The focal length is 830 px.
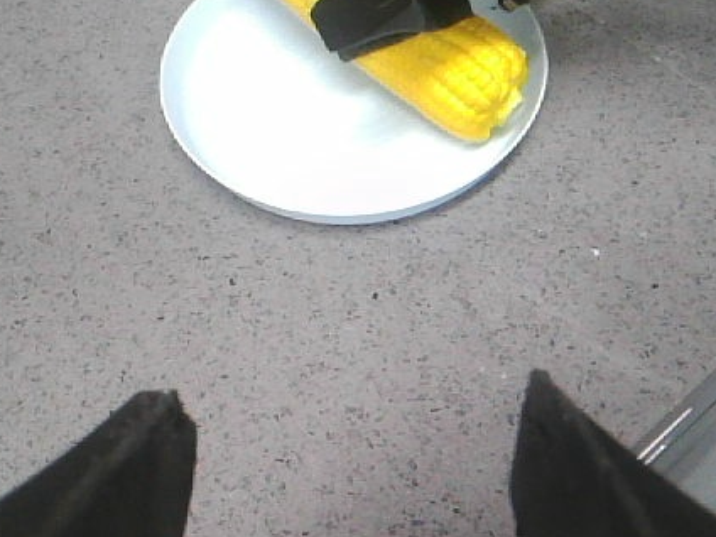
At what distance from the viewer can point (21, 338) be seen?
1.129 feet

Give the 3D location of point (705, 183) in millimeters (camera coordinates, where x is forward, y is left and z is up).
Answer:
(368, -153, 38)

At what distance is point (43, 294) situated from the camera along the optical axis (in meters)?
0.355

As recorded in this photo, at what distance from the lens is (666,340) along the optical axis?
0.329 metres

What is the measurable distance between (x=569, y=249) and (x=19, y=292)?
0.775 feet

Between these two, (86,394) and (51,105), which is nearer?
(86,394)

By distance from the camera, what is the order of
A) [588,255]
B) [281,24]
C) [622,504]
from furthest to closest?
[281,24], [588,255], [622,504]

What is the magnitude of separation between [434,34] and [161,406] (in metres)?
0.273

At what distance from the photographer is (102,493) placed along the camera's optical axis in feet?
0.298

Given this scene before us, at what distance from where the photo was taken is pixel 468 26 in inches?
13.88

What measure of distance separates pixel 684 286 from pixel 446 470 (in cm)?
12.7

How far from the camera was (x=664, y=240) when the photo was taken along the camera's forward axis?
353 millimetres

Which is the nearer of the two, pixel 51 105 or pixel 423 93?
pixel 423 93

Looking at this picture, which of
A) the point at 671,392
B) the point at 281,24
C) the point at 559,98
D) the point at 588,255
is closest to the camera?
the point at 671,392

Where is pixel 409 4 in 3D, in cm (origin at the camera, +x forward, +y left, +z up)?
(31.9, -2.0, 10.2)

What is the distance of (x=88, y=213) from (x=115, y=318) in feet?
0.192

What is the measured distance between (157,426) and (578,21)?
1.241 ft

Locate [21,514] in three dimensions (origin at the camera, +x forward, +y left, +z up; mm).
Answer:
(83, 33, -24)

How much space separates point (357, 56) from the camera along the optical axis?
0.360m

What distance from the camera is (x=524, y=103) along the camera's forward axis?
1.252 ft

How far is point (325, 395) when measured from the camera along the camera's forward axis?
0.323m

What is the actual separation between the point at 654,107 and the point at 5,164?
30.9cm
